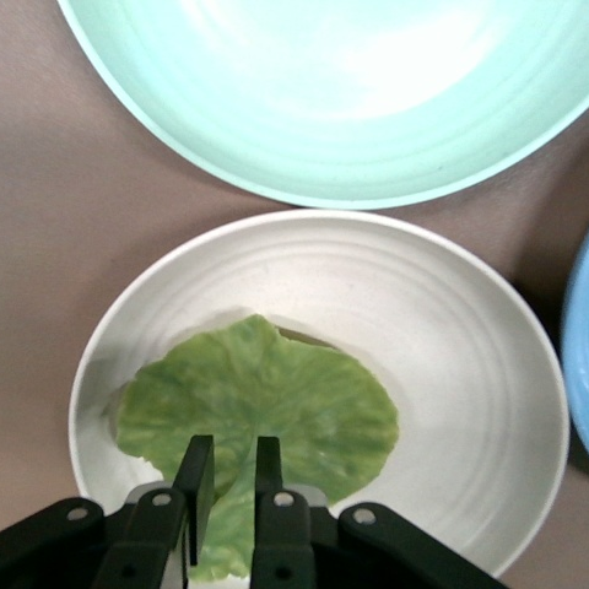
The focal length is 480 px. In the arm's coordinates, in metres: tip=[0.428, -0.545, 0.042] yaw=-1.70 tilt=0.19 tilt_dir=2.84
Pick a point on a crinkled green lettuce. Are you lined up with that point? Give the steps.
Crinkled green lettuce: pixel (239, 383)
Spot straight below the gripper: (241, 425)
Offset right in the image: about -0.001 m
Offset up in the image: about 0.020 m
Image right, in the arm's axes = (cos(yaw), sin(yaw)) = (cos(-1.70), sin(-1.70)) = (-0.129, -0.992)
Image up, in the arm's axes = (-sin(yaw), cos(yaw)) = (0.992, -0.129)
Move = offset right * image right + offset up * image up = -0.001 * (-0.129, -0.992) + 0.020 * (0.992, -0.129) = (0.020, -0.002) m
Target = tip + move = (0.428, -0.545) + (0.020, -0.002) = (0.448, -0.547) m
Distance to move = sqrt(0.020^2 + (-0.002)^2) = 0.02010 m
Lined up (within 0.02 m)? 0.02010 >= 0.02, so no
